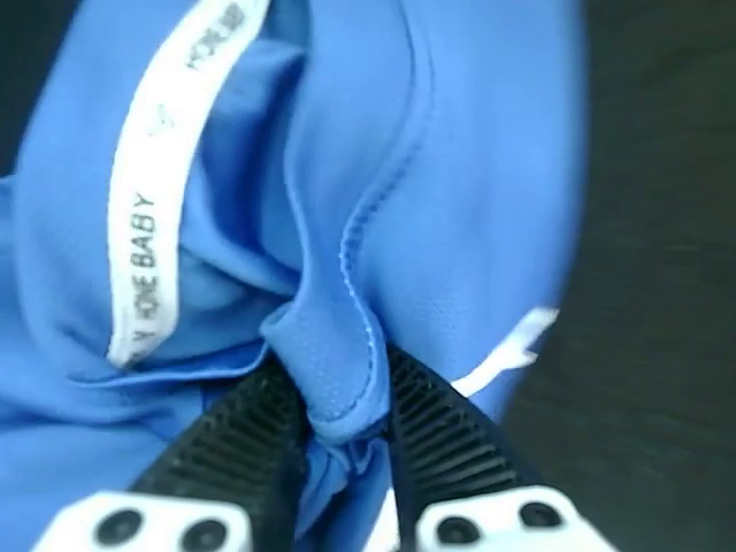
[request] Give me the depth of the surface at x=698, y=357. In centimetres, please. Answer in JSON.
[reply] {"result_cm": 15.5}
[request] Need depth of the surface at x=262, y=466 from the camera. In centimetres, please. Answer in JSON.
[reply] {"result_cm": 8.9}
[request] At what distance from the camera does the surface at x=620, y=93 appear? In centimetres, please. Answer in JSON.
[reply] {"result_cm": 14.0}
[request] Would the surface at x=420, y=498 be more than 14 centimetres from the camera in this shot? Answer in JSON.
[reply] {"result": false}
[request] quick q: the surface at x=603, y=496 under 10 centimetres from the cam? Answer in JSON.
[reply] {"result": false}
